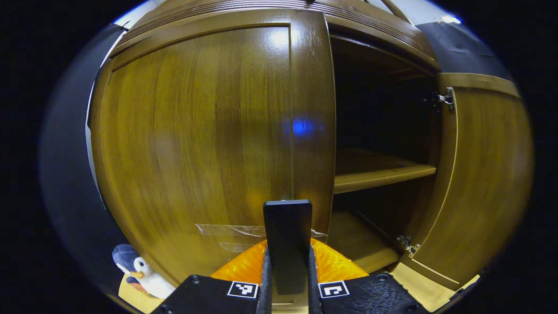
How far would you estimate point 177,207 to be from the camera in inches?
4.49

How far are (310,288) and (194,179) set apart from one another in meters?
0.108

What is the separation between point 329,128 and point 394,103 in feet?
1.008

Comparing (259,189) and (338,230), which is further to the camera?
(338,230)

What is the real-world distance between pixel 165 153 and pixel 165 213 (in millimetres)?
62

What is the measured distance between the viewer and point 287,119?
0.348ft

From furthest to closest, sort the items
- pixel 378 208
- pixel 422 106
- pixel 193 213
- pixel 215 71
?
1. pixel 378 208
2. pixel 422 106
3. pixel 193 213
4. pixel 215 71

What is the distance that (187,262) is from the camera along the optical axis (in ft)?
0.431

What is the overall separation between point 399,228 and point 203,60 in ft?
1.558

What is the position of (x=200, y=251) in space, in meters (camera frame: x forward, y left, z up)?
(0.127, 0.080, -0.103)

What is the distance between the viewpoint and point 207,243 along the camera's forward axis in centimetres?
12.5

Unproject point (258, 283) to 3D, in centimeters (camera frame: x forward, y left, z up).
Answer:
(6.5, 1.3, -7.7)

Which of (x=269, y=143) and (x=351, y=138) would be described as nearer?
(x=269, y=143)

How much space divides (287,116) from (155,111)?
99 mm

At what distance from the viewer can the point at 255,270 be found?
79 mm

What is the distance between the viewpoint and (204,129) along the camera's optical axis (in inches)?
4.05

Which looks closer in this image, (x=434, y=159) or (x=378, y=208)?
(x=434, y=159)

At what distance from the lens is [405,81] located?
23.6 centimetres

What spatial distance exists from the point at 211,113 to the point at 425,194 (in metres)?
0.365

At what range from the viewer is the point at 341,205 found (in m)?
0.525

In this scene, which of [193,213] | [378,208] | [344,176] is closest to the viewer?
[193,213]

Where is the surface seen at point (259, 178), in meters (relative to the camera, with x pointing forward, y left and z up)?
(0.113, 0.014, -0.017)

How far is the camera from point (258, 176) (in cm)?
11.3
